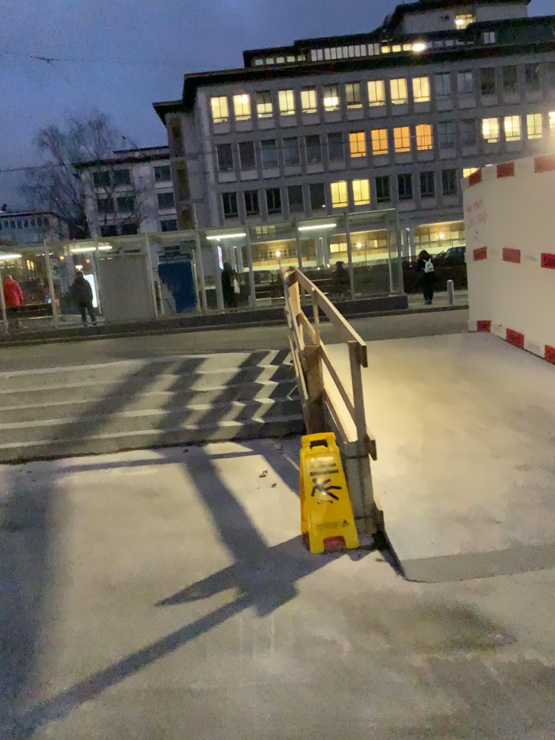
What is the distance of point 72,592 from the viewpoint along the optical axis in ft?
10.4

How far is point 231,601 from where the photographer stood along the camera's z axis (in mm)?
2945

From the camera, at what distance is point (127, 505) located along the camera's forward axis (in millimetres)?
4586

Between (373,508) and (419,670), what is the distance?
46.4 inches

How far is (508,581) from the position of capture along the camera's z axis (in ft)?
9.34

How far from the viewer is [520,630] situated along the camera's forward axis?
2.49 m

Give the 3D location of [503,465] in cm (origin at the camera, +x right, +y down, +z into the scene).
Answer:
(151, 69, 409)

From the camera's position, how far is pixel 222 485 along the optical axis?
4.93m

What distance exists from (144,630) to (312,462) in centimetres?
130

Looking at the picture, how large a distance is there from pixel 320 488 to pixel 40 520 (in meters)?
2.19

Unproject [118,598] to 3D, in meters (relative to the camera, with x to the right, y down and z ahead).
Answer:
(-0.79, 1.18, 3.06)

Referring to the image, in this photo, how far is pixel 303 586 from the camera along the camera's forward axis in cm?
302

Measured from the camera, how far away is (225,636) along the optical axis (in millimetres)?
2641

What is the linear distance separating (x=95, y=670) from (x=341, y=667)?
99cm

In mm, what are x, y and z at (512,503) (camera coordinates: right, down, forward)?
(1377, 825, 3580)

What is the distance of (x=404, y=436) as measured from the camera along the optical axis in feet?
15.8
